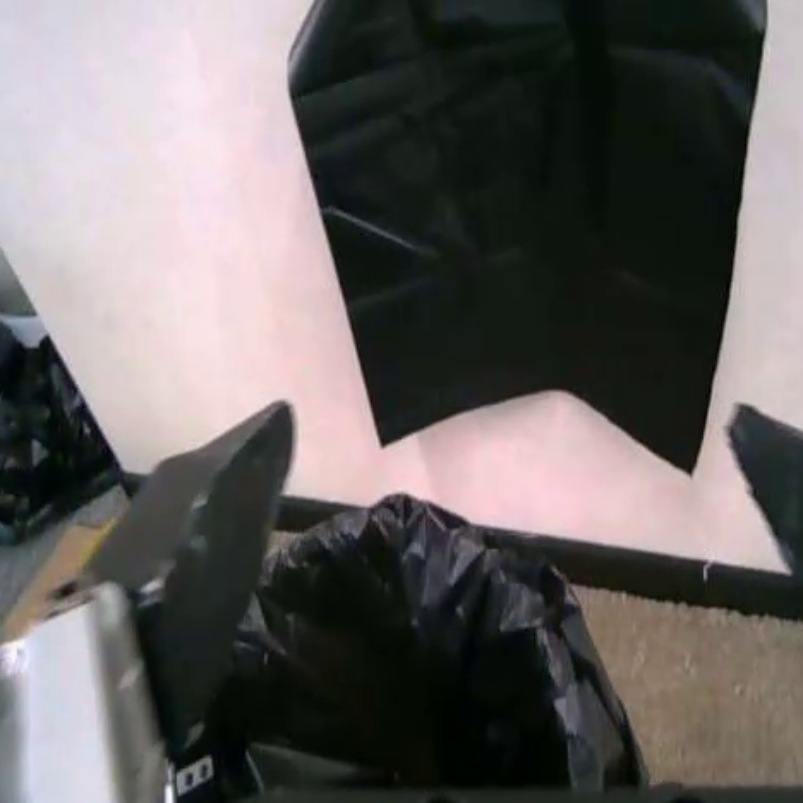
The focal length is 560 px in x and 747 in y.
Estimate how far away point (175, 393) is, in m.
0.674
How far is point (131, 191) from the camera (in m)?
0.532
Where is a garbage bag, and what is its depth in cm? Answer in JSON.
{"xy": [527, 163], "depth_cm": 39.4}
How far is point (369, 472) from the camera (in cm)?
65.5
